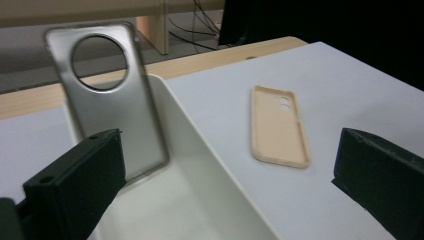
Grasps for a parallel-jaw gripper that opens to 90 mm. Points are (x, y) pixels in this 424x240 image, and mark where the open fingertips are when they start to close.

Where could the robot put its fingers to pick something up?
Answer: [[244, 116], [259, 119]]

